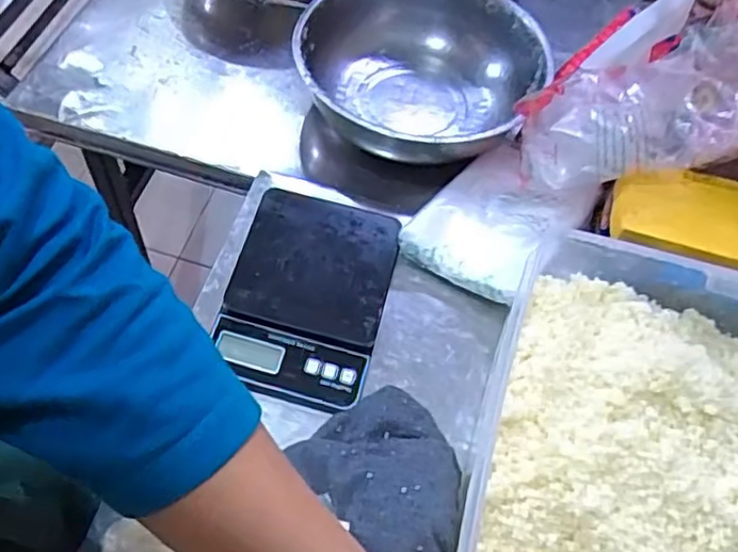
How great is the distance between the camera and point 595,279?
1.720 ft

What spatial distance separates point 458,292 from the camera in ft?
2.010

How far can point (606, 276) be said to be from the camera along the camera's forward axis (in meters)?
0.525

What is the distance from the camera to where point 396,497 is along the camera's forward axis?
46.7 centimetres

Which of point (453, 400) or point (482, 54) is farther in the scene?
point (482, 54)

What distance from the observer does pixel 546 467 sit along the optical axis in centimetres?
44.5

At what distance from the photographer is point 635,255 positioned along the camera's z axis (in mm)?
507

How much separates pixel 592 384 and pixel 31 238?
14.23 inches

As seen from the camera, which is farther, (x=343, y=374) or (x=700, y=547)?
(x=343, y=374)

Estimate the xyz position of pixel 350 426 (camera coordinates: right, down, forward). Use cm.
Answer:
(-1.5, 11.3, 52.5)

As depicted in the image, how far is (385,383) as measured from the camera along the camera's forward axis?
1.848 ft

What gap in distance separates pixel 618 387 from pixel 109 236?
1.126 ft

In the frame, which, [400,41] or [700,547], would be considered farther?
[400,41]

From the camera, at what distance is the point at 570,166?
2.045 ft

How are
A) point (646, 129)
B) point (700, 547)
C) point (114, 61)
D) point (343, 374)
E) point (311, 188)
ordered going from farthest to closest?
point (114, 61)
point (311, 188)
point (646, 129)
point (343, 374)
point (700, 547)

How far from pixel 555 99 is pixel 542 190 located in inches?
3.50

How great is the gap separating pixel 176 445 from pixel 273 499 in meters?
0.047

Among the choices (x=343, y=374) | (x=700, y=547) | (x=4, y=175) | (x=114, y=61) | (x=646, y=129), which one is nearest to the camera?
(x=4, y=175)

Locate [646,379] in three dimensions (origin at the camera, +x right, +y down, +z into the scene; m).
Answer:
(0.184, 0.068, 0.471)

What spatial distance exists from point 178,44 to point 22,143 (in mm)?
541

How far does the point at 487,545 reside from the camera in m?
0.451

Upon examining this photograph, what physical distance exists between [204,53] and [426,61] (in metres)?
0.257

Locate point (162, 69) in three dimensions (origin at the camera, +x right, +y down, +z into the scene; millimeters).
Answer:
(-231, -230, 741)
